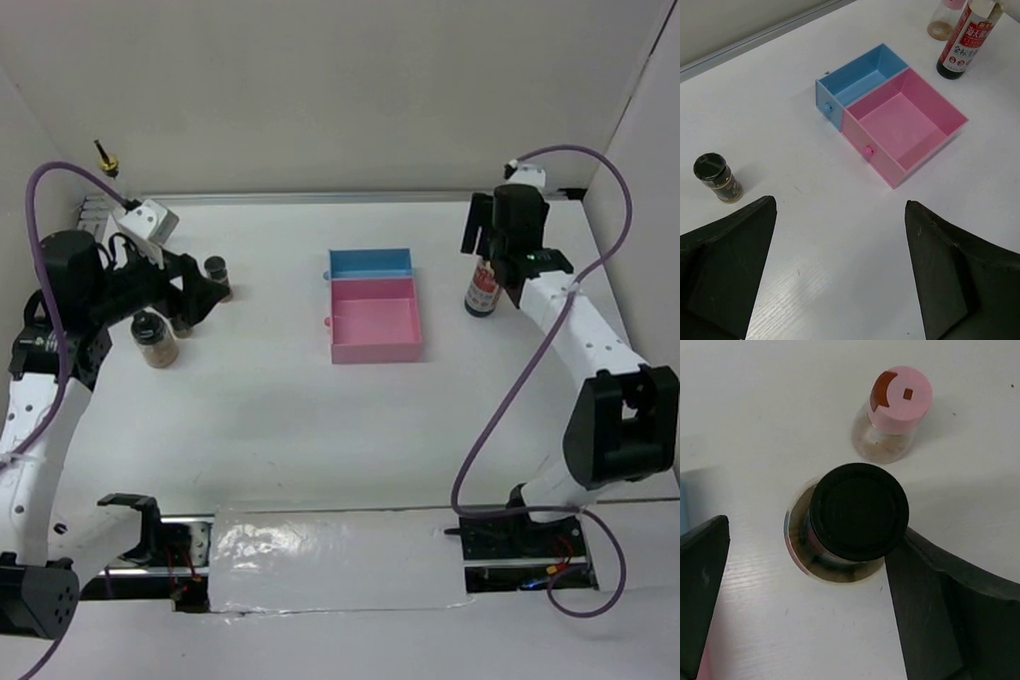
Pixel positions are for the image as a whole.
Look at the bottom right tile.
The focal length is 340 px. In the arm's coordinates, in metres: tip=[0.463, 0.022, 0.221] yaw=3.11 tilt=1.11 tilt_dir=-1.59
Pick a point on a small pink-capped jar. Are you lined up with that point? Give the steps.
Small pink-capped jar: pixel (900, 398)
Going straight down, the gripper lands at: (819, 546)
Gap right in the picture ≈ 0.066 m
Gap up in the picture ≈ 0.109 m
Picture right, in the arm's axes = (cos(yaw), sin(yaw)) = (cos(3.11), sin(3.11)) = (-1.000, 0.032)
Picture up, in the arm's axes = (-sin(yaw), cos(yaw)) = (-0.032, -1.000)
Move = gap right × picture right + gap up × picture up = 0.066 × (-1.000, 0.032) + 0.109 × (-0.032, -1.000) = (-0.069, -0.107) m
Target = tip + move = (0.463, 0.022) + (-0.069, -0.107) = (0.394, -0.085) m
Distance to move = √((-0.069)² + (-0.107)²) = 0.127 m
Lined up (within 0.02 m)? 0.127 ≥ 0.02, so no
